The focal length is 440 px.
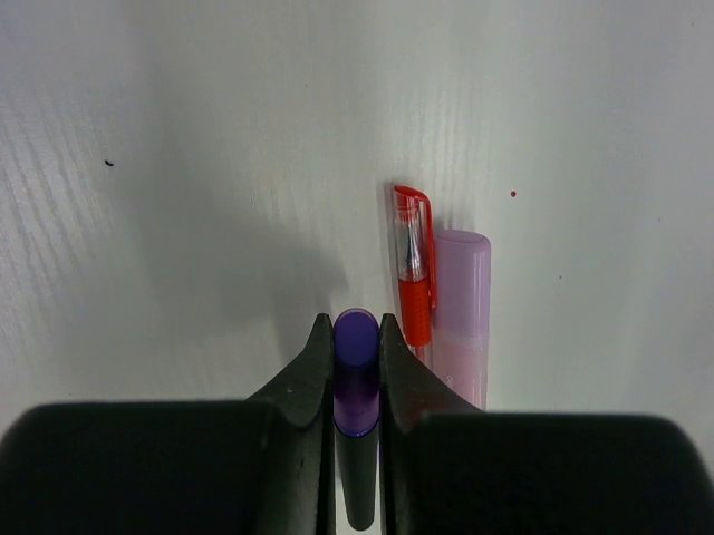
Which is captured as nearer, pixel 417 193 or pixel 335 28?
pixel 335 28

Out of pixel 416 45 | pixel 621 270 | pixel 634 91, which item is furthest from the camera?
pixel 621 270

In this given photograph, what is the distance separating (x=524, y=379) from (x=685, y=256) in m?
0.132

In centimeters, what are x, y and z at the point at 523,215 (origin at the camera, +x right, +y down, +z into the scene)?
(7.0, -2.4, 19.1)

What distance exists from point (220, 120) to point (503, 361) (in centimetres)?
17.1

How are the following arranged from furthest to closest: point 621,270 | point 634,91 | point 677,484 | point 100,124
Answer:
point 621,270
point 634,91
point 100,124
point 677,484

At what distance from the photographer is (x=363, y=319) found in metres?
0.135

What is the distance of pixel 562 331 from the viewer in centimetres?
23.3

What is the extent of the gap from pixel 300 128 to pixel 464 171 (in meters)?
0.067

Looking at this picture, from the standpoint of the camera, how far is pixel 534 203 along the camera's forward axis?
0.191m

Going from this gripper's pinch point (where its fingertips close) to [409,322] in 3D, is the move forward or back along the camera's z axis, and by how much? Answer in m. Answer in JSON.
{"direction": "forward", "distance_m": 0.027}

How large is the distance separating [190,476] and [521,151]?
176 mm

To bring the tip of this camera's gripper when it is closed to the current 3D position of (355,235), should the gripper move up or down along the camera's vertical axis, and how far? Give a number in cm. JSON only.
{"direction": "up", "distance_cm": 3.1}

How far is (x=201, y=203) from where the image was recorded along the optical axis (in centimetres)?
13.0

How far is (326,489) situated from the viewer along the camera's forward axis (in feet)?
0.267

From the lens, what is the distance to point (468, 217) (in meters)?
0.177

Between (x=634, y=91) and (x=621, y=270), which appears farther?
(x=621, y=270)

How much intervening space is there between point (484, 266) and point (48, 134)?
142mm

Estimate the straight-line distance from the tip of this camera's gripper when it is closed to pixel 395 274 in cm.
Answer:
3.1

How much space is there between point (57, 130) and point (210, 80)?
4.0 cm

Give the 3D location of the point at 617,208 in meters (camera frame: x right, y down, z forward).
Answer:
(0.128, -0.031, 0.218)

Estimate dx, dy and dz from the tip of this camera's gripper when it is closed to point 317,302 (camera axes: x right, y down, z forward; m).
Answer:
(-0.015, -0.007, 0.011)

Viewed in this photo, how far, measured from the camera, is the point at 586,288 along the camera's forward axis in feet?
0.751

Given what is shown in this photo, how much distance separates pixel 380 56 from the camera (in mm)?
138

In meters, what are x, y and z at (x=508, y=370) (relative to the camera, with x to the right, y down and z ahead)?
(0.074, 0.052, 0.223)

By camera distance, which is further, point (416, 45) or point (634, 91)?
point (634, 91)

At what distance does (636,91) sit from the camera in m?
0.195
